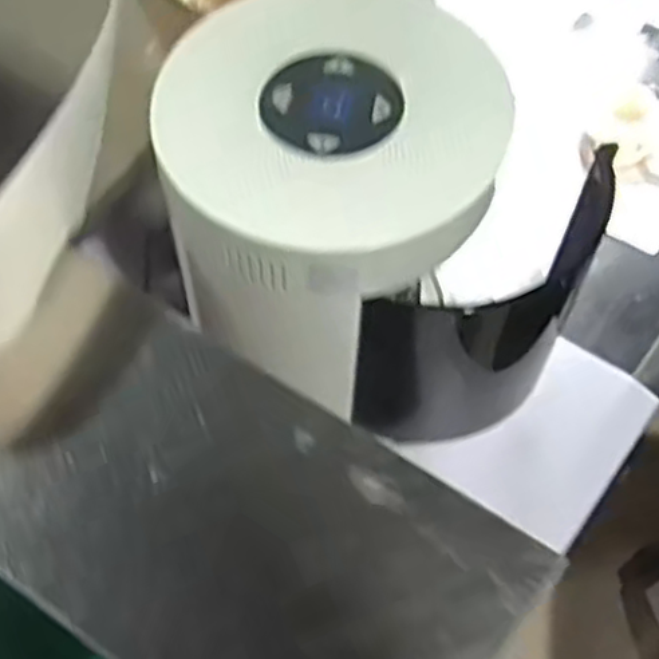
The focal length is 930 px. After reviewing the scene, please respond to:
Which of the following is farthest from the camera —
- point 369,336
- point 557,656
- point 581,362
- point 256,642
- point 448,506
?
point 557,656

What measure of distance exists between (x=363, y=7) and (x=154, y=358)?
284mm

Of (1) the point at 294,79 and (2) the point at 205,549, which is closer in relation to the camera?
(2) the point at 205,549

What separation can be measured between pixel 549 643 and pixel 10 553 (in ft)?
4.325

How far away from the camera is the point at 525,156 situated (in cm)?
108.5

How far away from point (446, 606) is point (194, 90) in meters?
0.364

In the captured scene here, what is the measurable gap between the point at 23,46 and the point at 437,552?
0.709 m

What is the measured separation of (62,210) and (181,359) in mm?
131

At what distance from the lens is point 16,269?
0.592m

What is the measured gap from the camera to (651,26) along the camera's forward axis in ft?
3.867

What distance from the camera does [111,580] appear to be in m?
0.522

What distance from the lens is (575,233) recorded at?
721 millimetres

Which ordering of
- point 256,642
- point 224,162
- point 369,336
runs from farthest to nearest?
point 369,336 > point 224,162 > point 256,642

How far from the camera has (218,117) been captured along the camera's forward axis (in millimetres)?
619

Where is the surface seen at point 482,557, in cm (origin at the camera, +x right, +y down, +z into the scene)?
(8.7, 13.0, 52.6)

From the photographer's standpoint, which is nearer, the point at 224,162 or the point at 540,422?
the point at 224,162

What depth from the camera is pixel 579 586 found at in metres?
1.651

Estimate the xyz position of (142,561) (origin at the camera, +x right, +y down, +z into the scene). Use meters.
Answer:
(-0.110, 0.137, 0.529)

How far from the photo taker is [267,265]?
59.6 cm

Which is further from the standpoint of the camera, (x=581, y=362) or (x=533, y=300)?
(x=581, y=362)

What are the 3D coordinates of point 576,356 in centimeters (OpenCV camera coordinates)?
(23.0, 2.7, 89.0)

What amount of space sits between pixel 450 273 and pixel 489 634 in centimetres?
66.9

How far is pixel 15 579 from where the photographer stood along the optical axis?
1.690ft
